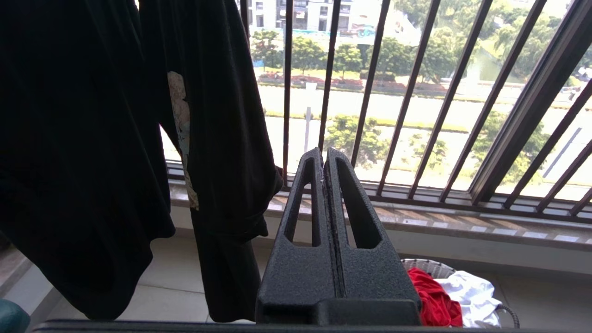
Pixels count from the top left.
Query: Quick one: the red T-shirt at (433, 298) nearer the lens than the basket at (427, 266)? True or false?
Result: True
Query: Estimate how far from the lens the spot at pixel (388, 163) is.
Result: Around 1099 millimeters.
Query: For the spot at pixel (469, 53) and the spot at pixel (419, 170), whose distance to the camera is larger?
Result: Probably the spot at pixel (419, 170).
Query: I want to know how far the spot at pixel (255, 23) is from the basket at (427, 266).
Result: I get 907 millimeters.
